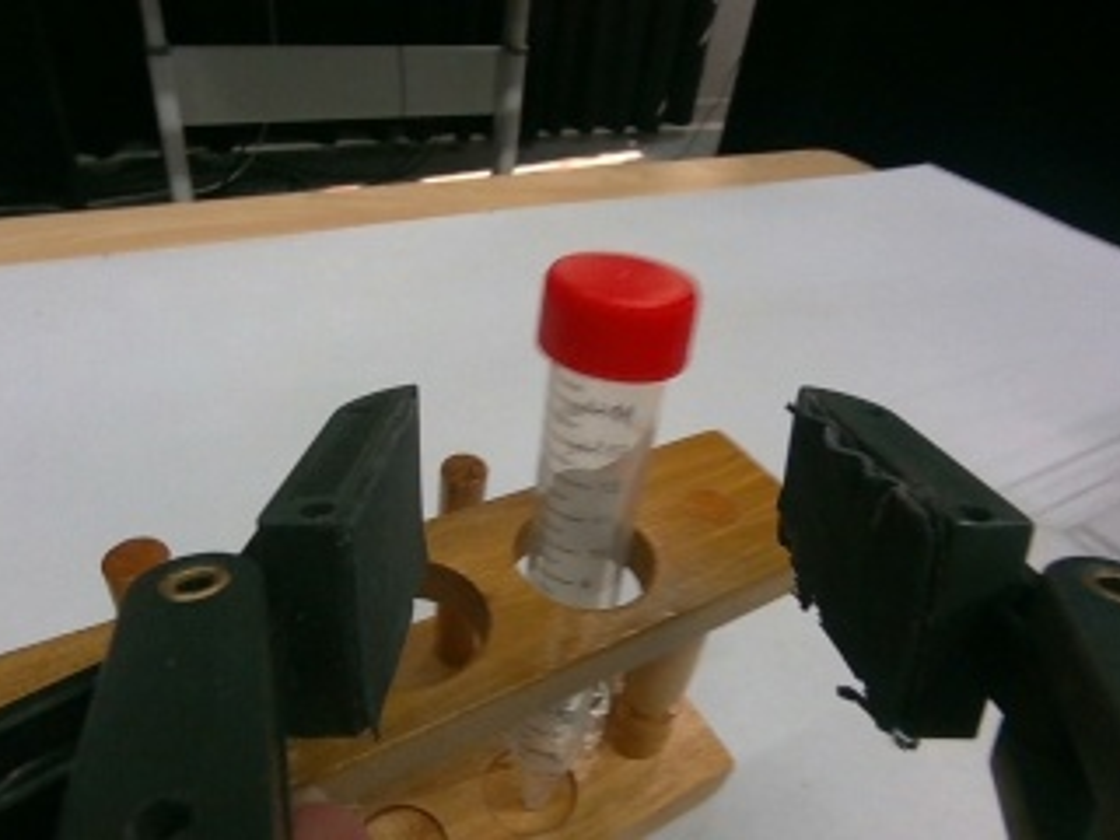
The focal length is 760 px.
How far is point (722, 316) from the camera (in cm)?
37.2
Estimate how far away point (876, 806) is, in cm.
18.4
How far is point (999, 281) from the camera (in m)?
0.447
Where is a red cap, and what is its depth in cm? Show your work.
Position in the image: (621, 299)
Edge pixels: (542, 306), (691, 327)
Size in the image = √((691 - 542)² + (327 - 306)²) = 150 px
Actual size ≈ 1.9 cm
Distance = focal length × actual size / size in the image = 760 × 1.9 / 150 = 9.6 cm
